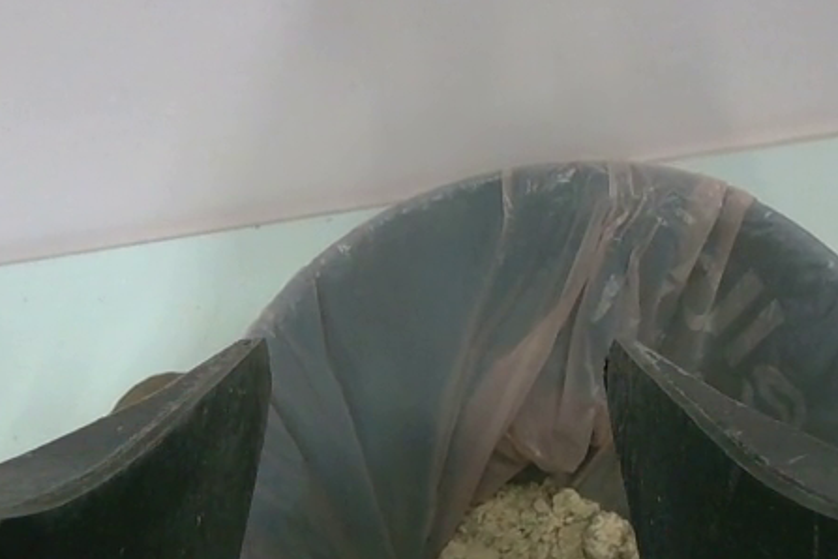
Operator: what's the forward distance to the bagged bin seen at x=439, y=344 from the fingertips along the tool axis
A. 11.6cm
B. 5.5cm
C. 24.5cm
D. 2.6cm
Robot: A
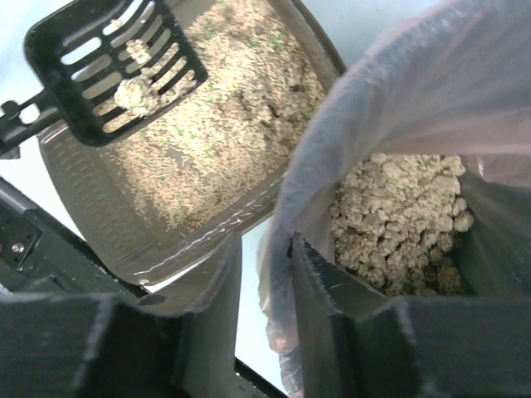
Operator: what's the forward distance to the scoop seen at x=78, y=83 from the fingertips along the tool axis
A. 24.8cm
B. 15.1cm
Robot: B
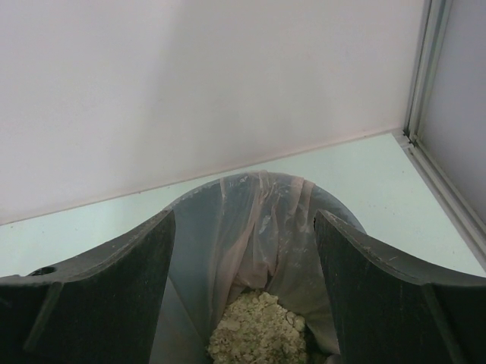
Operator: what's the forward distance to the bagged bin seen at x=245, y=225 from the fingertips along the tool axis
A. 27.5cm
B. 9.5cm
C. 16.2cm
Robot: B
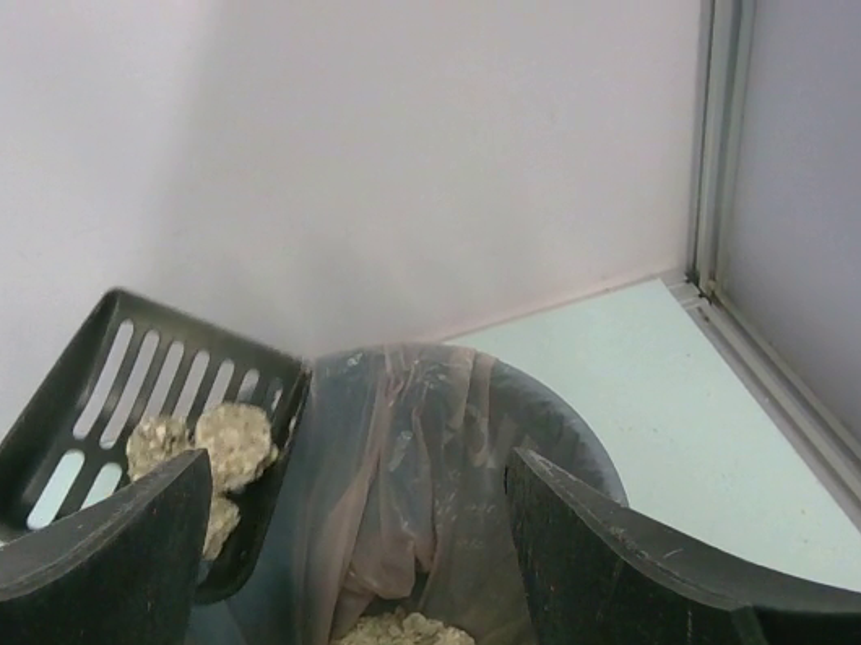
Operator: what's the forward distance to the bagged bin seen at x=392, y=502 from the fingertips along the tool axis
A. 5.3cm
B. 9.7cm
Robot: B
